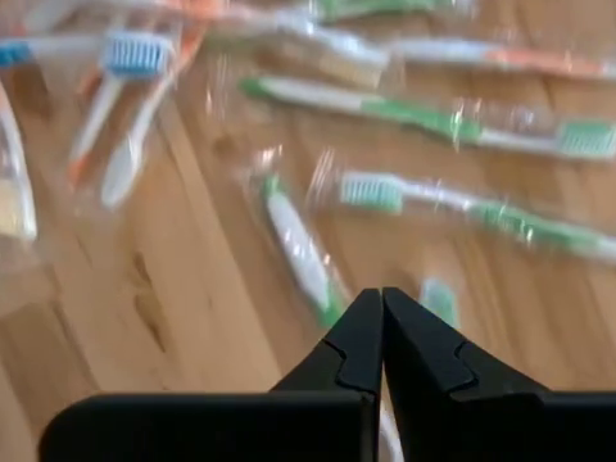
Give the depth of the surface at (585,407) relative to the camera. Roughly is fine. It's roughly 3 centimetres from the lens.
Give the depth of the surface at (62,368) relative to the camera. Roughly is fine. It's roughly 22 centimetres from the lens.
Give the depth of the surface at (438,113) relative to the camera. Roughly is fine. It's roughly 20 centimetres from the lens.
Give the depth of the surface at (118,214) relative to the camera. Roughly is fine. It's roughly 22 centimetres from the lens.
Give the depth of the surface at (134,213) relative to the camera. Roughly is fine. It's roughly 22 centimetres from the lens.
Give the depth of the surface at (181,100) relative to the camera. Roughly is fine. It's roughly 21 centimetres from the lens.
